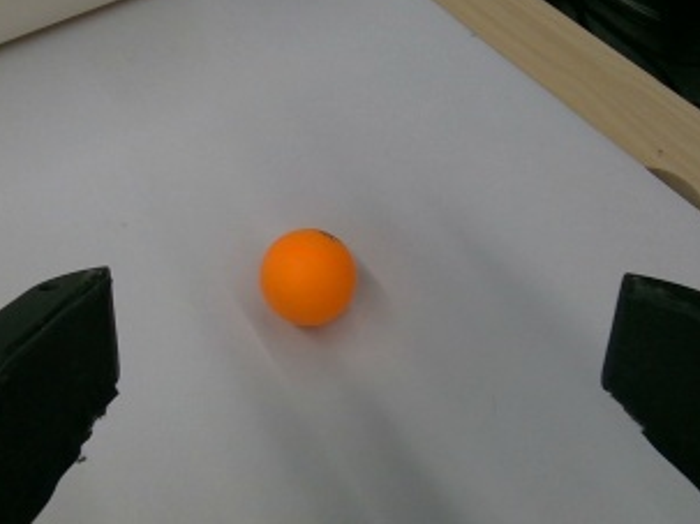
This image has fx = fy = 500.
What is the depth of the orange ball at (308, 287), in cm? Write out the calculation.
True size ≈ 3.7 cm
Opposite edges: (308, 229), (308, 324)
Size in pixels = 324 − 229 = 95 px
Depth = focal length × true size ÷ size in pixels = 500 × 3.7 ÷ 95 = 19.5 cm
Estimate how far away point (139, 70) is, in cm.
29.2
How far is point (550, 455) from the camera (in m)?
0.196
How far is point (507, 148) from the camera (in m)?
0.272
